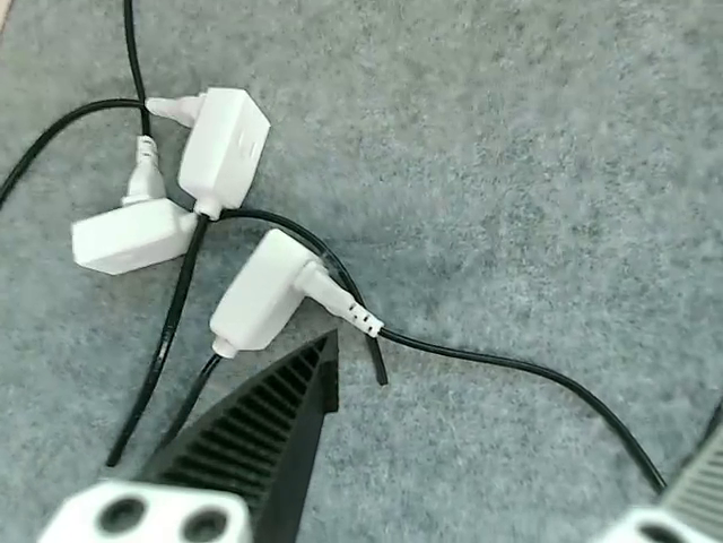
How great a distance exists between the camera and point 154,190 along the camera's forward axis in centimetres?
23.4

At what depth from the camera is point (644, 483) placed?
0.179 m

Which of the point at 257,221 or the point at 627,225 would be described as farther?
the point at 257,221

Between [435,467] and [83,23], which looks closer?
[435,467]

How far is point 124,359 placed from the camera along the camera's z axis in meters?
0.244

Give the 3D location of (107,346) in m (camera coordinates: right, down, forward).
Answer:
(-0.122, 0.036, 0.248)

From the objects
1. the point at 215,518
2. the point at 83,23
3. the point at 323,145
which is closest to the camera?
the point at 215,518

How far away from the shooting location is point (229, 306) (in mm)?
203

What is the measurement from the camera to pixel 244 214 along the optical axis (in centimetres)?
22.9

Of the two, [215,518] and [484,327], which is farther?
[484,327]

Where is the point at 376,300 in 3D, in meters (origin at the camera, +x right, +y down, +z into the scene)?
(0.007, 0.012, 0.216)

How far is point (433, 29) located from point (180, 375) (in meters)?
0.195

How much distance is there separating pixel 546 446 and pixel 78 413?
212mm

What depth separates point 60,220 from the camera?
269 millimetres

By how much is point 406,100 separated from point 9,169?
0.735 ft

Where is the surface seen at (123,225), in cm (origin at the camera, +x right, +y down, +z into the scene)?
(-10.4, -2.0, 22.4)

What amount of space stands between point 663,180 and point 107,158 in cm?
25.9

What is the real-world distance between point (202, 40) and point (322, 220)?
122 mm

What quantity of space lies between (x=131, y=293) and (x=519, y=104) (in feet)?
0.651

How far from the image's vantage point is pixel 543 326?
0.644ft

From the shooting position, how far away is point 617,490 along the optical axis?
0.180 meters

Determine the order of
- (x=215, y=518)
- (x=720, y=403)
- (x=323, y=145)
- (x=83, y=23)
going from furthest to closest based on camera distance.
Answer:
(x=83, y=23) > (x=323, y=145) > (x=720, y=403) > (x=215, y=518)

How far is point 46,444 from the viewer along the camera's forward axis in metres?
0.248
